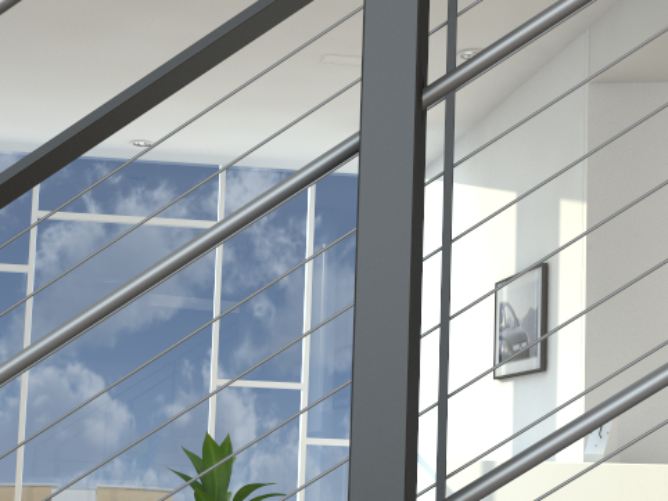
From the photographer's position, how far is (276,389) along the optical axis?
6.63m

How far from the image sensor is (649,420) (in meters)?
4.31

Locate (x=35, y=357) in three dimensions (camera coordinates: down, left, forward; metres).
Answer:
(0.02, 0.05, 0.20)

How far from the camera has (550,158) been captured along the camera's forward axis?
15.9 ft

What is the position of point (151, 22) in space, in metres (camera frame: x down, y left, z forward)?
(-0.84, 0.68, 4.57)

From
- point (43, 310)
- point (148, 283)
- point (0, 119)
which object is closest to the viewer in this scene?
point (148, 283)

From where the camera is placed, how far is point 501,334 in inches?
205

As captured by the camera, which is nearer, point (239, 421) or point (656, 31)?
point (656, 31)

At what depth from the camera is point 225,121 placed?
587cm

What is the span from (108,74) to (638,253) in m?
2.28

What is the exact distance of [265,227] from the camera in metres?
6.76

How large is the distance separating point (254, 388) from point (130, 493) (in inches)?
34.2

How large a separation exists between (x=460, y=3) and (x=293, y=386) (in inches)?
112

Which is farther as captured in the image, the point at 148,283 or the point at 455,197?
the point at 455,197

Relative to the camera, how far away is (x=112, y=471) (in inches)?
252

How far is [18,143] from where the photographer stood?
636 cm

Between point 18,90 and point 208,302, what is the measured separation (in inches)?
67.7

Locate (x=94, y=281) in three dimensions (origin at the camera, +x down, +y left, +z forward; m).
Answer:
(0.17, 1.29, 6.54)

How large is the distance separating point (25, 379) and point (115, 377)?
477mm

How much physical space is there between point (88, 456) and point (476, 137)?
259cm

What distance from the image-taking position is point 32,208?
6.51m

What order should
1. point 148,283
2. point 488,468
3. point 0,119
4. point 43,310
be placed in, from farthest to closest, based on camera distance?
1. point 43,310
2. point 0,119
3. point 488,468
4. point 148,283

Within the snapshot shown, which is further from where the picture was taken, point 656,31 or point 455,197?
point 455,197
